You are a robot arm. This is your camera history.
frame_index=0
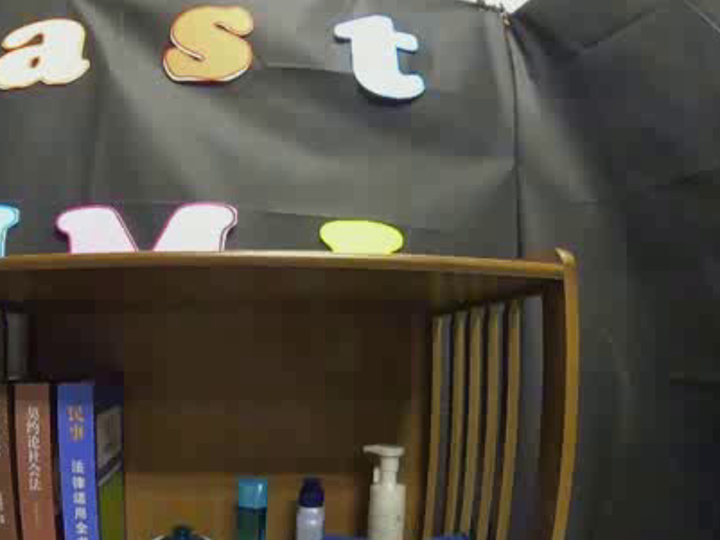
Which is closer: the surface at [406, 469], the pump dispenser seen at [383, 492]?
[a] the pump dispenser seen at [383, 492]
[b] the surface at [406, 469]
[a]
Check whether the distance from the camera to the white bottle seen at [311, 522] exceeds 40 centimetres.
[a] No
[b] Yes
[b]
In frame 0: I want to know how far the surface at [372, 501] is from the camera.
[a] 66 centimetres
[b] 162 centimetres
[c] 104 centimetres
[a]
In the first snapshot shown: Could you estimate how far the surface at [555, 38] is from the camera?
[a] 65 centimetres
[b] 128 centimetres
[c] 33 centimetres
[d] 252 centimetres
[b]
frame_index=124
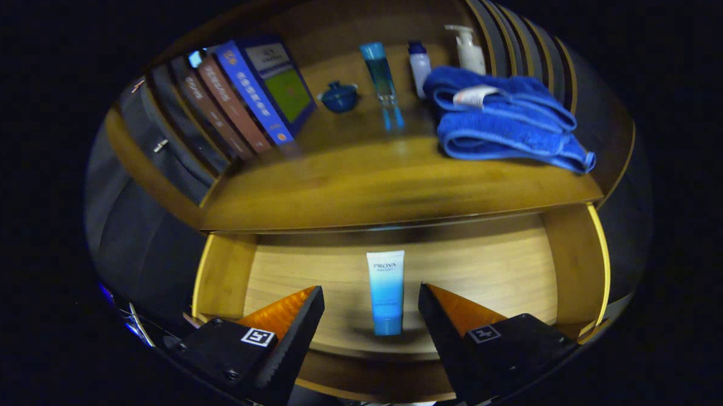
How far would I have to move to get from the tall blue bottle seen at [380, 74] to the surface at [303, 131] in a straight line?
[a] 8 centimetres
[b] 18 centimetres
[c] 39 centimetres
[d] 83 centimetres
[b]
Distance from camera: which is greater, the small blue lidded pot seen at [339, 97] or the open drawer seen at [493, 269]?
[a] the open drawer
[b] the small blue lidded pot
[b]
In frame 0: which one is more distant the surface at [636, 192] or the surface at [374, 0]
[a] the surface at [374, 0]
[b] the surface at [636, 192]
[a]
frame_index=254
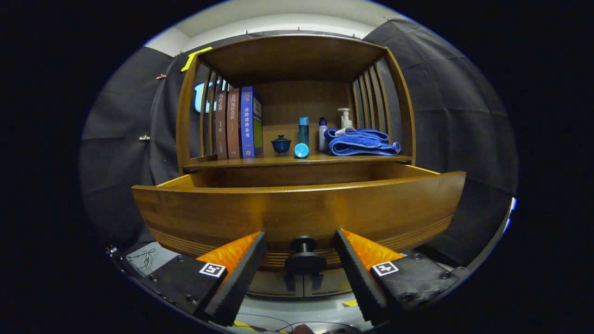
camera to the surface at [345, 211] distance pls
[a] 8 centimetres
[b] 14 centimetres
[b]
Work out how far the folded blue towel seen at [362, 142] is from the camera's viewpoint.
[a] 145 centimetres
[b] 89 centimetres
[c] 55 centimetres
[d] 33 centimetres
[d]
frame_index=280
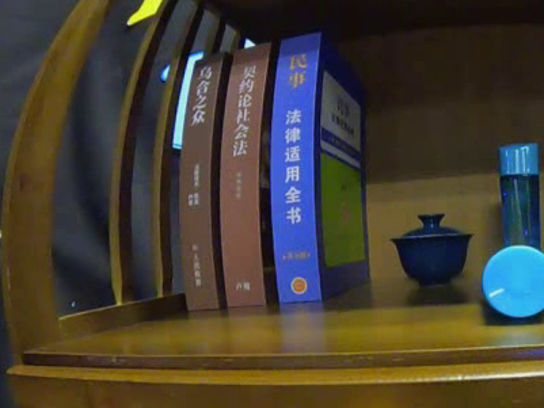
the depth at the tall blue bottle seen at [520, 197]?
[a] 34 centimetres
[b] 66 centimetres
[a]
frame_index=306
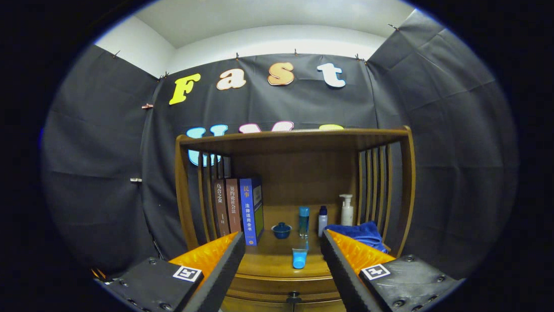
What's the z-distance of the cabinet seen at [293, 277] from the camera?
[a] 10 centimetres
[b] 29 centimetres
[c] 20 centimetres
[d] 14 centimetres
[b]
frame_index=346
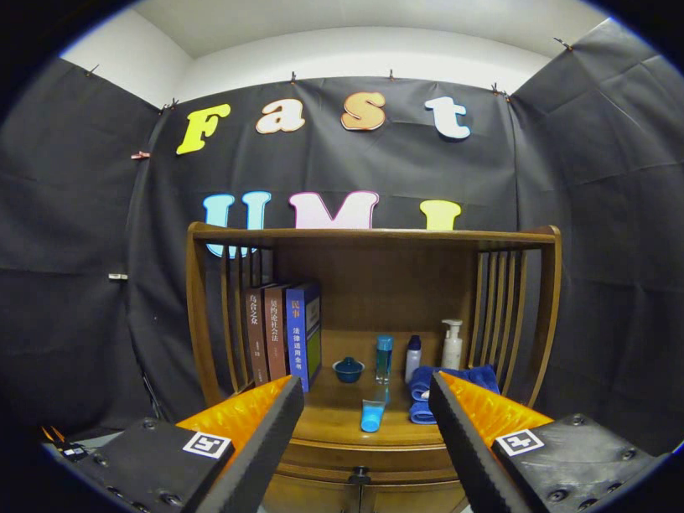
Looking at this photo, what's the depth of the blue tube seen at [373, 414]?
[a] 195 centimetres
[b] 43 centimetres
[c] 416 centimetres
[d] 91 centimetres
[b]
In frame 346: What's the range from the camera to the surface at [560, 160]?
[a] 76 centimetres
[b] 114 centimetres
[a]
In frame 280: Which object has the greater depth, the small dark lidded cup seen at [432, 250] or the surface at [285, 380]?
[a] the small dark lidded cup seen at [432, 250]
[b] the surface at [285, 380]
[a]
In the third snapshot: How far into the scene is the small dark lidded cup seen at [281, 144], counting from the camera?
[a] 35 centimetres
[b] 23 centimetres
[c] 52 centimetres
[c]
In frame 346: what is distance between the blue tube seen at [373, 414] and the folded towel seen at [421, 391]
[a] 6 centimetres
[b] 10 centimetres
[b]
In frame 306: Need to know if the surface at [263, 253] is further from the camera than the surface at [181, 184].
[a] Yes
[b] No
[a]
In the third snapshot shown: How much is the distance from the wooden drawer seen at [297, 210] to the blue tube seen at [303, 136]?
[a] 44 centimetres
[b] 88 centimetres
[a]
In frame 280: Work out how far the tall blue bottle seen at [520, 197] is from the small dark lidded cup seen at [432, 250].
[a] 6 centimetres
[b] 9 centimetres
[b]
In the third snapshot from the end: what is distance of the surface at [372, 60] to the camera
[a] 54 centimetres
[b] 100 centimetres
[a]
